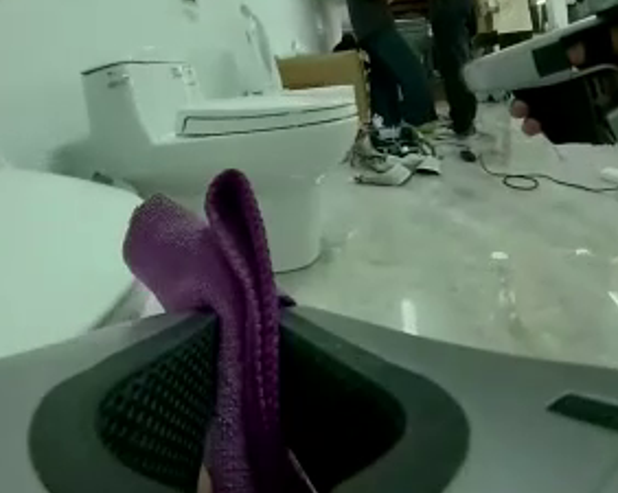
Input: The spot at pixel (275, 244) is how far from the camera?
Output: Approximately 0.908 m.
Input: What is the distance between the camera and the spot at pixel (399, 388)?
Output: Estimated at 0.076 m.
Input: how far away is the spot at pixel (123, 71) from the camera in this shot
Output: Looks like 0.654 m.
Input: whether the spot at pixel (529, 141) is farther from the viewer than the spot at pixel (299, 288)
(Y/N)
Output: Y.
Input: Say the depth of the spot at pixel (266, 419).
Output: Somewhere near 0.102 m.
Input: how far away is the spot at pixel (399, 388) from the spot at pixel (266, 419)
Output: They're about 0.046 m apart.
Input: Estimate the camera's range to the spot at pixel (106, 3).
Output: Estimated at 0.848 m.
